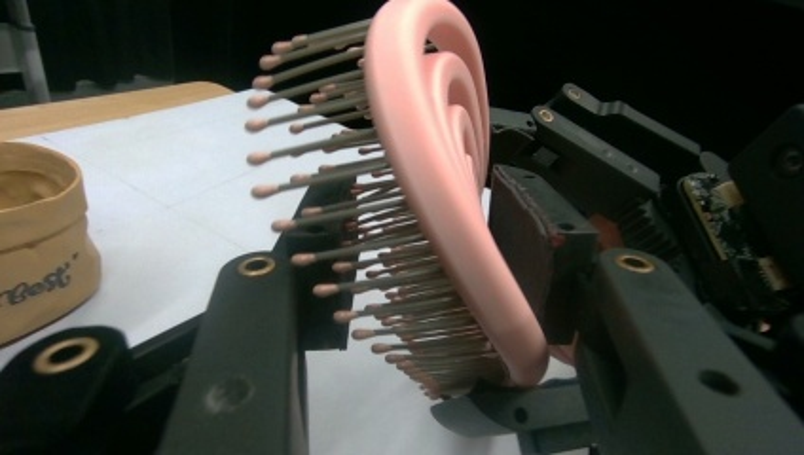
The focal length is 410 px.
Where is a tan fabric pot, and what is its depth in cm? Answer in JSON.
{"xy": [48, 251], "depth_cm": 19.9}
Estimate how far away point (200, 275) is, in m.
0.28
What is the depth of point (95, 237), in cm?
28.1
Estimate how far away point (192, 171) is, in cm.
37.7
